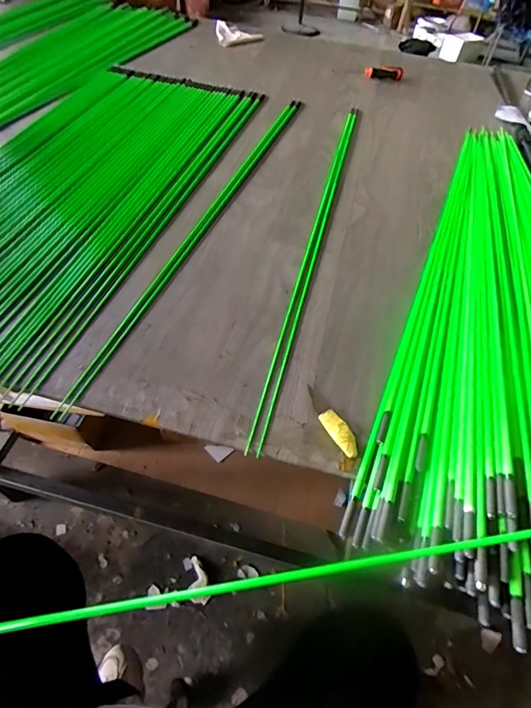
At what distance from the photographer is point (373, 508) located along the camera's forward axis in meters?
0.392

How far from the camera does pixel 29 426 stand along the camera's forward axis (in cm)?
112.4

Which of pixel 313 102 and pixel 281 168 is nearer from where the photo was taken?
pixel 281 168

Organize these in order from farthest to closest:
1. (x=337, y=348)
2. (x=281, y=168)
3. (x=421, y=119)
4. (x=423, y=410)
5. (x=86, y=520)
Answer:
(x=86, y=520) → (x=421, y=119) → (x=281, y=168) → (x=337, y=348) → (x=423, y=410)

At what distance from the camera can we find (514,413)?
1.435 feet

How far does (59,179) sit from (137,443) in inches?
26.70

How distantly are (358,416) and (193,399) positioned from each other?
193mm

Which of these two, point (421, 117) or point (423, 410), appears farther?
point (421, 117)

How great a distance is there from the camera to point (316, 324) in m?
0.556

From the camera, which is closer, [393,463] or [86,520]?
[393,463]

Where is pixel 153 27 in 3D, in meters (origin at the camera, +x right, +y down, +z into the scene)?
(-0.369, -1.081, 1.327)

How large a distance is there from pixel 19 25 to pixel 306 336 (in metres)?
1.489

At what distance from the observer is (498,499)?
1.213ft

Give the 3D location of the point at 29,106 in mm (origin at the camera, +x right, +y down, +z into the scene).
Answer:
(-591, -621, 1005)

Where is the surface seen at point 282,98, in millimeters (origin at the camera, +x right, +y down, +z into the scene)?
(43, -652, 1024)

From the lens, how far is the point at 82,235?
641 millimetres

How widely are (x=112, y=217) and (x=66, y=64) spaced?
81.6 cm

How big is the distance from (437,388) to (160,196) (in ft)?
1.896

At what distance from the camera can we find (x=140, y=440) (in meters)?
1.108

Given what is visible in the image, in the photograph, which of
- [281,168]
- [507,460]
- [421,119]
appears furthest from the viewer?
[421,119]

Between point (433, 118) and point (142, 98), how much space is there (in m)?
0.742

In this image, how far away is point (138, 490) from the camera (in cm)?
124.3

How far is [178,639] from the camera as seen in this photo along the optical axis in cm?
97.7
